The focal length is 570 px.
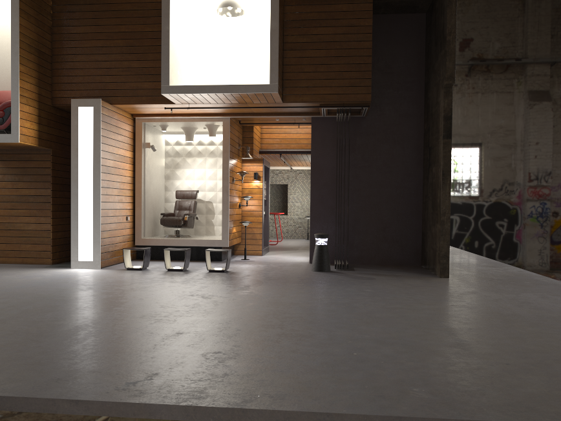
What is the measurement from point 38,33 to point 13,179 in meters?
2.78

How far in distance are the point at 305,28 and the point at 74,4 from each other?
14.5ft

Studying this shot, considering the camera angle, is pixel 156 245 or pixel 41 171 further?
pixel 156 245

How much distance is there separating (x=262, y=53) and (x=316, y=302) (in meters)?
6.11

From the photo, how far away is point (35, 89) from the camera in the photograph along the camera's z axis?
10272 millimetres

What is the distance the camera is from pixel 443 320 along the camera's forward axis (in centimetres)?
599

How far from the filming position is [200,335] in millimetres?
5086

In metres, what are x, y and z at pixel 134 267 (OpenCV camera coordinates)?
(-2.65, 1.03, 10.27)

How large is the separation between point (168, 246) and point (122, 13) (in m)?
4.72

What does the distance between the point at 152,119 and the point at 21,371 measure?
8699 mm

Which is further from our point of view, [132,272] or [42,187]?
[42,187]

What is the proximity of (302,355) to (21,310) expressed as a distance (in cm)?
345

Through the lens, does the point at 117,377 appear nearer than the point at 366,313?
Yes

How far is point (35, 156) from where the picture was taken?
35.8 ft

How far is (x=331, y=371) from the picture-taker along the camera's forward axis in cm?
405

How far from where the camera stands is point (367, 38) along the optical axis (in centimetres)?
1037

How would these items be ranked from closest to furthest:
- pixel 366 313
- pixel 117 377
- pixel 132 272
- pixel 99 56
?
pixel 117 377, pixel 366 313, pixel 132 272, pixel 99 56

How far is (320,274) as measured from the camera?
392 inches

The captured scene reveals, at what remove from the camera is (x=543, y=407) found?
11.1 feet

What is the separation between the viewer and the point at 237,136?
12.9m

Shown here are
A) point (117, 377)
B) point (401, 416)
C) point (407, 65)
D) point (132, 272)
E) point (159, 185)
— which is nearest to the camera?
point (401, 416)

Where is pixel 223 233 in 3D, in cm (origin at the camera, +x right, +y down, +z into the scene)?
(-118, 49, 1188)

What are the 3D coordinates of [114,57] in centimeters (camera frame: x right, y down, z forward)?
(-314, -287, 1078)
